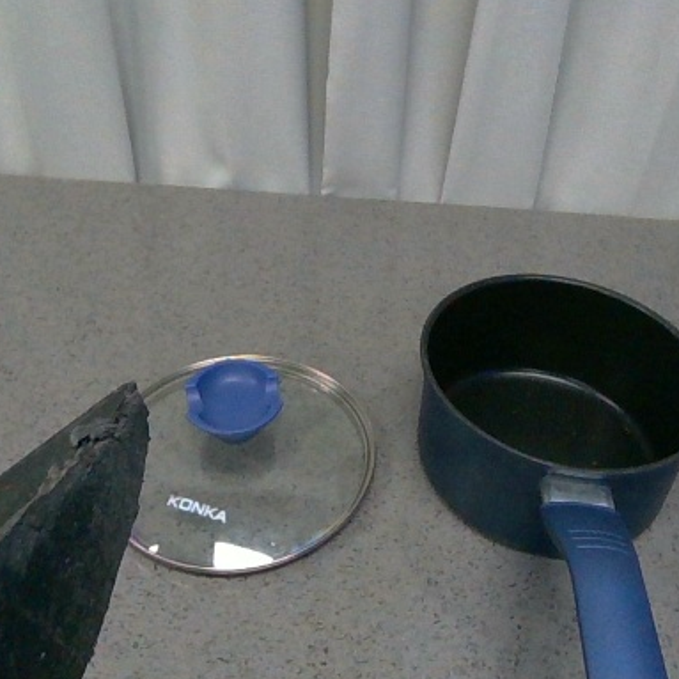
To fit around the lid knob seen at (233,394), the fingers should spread 0.052 m.
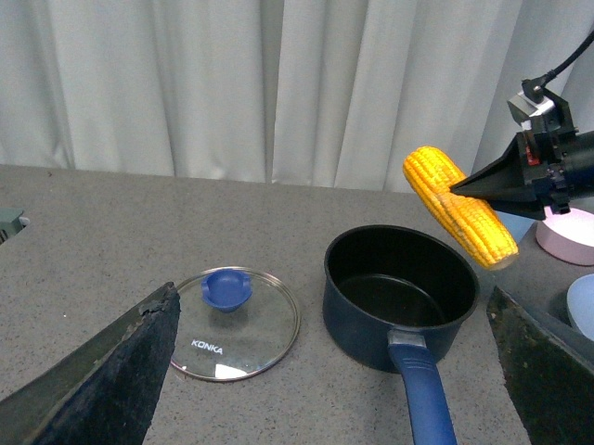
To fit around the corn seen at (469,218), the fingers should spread 0.037 m.
